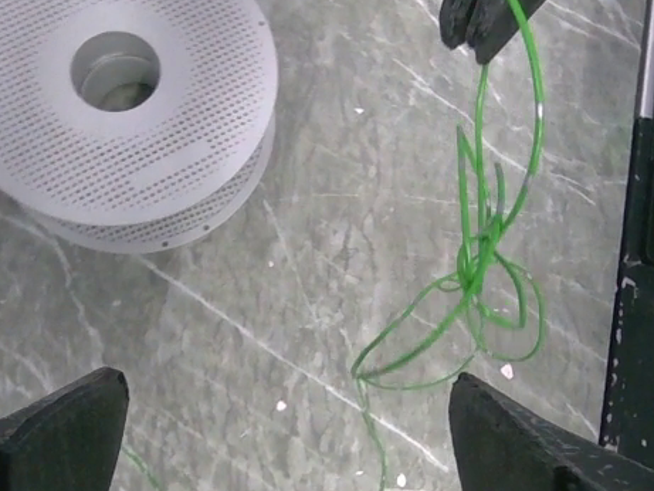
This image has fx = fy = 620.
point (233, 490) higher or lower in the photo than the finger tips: lower
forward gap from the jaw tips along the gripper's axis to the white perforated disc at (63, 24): 11.5 inches
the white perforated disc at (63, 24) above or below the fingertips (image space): above
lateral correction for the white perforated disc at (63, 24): left by 5.9 inches
